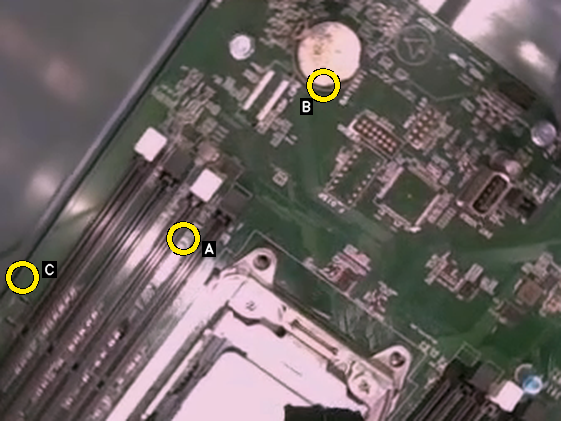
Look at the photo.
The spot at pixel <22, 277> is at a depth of 22.3 cm.
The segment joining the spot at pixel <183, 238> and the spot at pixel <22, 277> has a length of 5.7 cm.
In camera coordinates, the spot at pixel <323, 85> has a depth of 20.6 cm.
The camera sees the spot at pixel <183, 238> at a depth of 21.9 cm.
